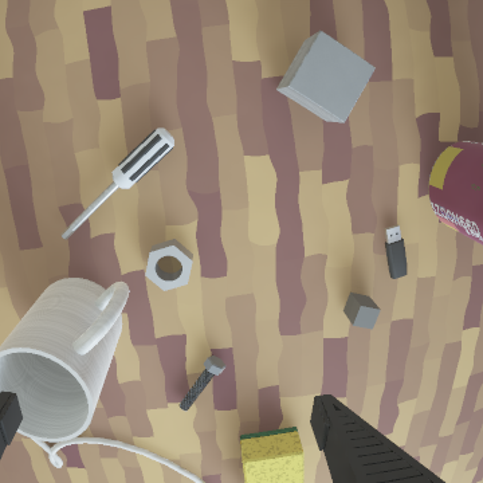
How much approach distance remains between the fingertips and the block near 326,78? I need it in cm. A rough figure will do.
About 16cm, forward only.
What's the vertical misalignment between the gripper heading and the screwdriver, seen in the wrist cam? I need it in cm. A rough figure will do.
Nudge it 5cm up.
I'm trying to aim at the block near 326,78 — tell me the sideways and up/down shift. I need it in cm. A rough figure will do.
Needs 9cm right and 12cm up to point at the block near 326,78.
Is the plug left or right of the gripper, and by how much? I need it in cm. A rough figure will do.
About 17cm right.
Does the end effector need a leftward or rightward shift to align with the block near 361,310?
It's right for the block near 361,310.
